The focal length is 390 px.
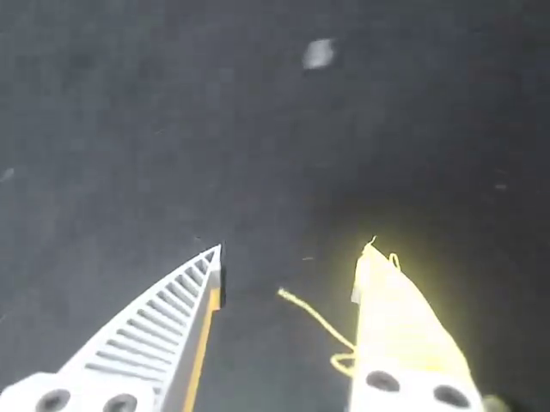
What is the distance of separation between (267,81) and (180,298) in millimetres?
107

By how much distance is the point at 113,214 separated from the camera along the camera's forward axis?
188mm

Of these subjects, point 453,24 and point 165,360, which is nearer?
point 165,360

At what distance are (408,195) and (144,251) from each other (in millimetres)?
125

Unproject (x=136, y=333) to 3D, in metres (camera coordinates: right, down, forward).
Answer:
(-0.029, 0.030, 0.089)

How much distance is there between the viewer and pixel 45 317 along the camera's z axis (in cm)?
19.8

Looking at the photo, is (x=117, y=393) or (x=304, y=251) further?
(x=304, y=251)

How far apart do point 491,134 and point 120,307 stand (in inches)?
7.38

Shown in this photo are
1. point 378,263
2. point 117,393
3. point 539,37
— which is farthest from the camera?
point 539,37

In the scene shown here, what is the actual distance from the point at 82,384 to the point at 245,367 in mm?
130

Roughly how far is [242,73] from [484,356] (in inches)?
6.62

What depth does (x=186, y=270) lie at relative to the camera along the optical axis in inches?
4.51

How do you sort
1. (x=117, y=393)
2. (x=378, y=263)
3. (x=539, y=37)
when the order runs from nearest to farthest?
(x=117, y=393)
(x=378, y=263)
(x=539, y=37)

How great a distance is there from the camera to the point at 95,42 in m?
0.179

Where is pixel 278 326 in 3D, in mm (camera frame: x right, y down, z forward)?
(6, 59, 186)

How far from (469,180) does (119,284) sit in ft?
0.553

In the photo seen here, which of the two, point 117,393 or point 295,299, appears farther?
point 295,299

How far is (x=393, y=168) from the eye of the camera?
17.2 cm

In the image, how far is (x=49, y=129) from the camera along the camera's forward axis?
18.6 centimetres

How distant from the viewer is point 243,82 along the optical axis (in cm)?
17.4

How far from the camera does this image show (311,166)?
176 mm

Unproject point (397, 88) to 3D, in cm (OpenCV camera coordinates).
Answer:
(5.7, -4.9, 16.8)

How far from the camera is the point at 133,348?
8.5 centimetres
